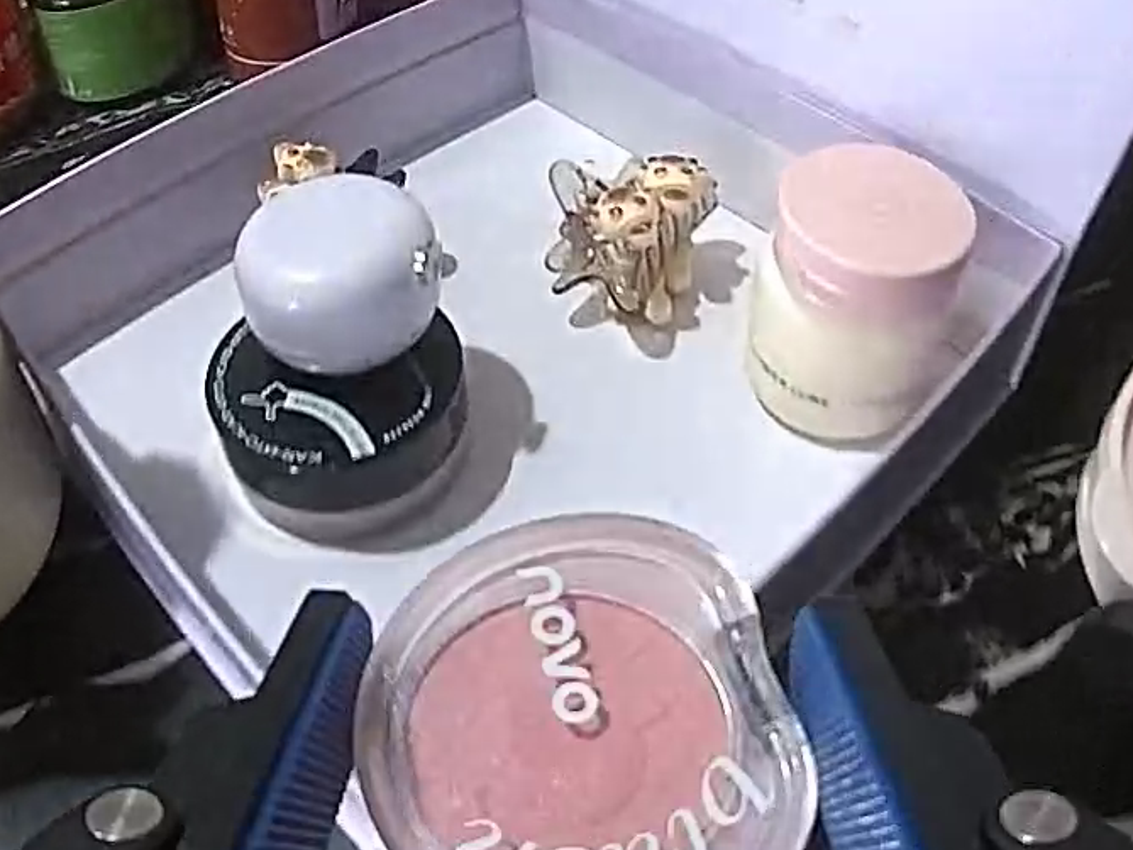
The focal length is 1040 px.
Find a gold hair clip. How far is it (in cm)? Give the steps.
Location: (635, 244)
Edges: (557, 236), (694, 241)
Size in the image = √((694 − 557)² + (241 − 236)²) = 137 px
Actual size ≈ 4.1 cm
Distance from the camera = focal length × actual size ÷ size in the image = 1040 × 4.1 ÷ 137 = 31.1 cm
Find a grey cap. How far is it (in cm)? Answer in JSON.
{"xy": [337, 271], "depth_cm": 23.4}
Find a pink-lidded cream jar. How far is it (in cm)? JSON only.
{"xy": [864, 295], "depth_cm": 23.7}
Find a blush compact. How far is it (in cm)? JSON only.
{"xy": [585, 744], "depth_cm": 11.0}
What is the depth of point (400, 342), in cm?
24.9
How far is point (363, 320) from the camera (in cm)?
23.8
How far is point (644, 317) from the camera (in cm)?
31.8
